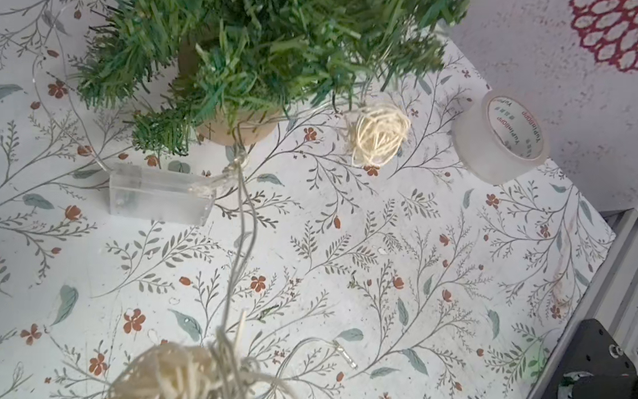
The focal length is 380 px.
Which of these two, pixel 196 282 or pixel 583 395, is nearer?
pixel 196 282

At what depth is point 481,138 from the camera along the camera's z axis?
470mm

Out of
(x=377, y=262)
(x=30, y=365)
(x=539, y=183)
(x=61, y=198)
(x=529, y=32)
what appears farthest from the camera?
(x=529, y=32)

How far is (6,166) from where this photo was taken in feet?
0.874

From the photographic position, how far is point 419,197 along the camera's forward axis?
439 millimetres

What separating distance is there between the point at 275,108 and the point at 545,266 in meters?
0.407

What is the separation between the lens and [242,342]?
0.978ft

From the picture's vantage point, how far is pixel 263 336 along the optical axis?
1.010ft

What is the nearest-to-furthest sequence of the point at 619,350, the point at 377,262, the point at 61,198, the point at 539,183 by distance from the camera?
the point at 61,198 < the point at 377,262 < the point at 619,350 < the point at 539,183

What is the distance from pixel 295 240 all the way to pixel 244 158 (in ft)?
0.284

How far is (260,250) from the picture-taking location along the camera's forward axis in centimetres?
33.4

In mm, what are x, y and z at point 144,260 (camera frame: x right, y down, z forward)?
(-141, 46, 287)

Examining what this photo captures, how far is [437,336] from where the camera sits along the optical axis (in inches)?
15.12

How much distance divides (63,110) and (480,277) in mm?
434

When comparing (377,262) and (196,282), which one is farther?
(377,262)

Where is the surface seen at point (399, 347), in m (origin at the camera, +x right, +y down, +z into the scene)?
(0.069, 0.127, 0.361)

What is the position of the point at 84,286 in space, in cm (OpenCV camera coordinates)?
(-17.6, 6.1, 26.2)

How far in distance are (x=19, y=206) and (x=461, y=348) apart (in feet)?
1.331

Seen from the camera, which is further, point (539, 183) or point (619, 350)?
point (539, 183)

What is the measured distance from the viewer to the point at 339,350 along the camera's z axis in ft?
1.093

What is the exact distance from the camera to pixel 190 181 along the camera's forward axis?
28.0cm

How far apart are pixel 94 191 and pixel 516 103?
0.479 meters

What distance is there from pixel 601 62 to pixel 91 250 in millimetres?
632
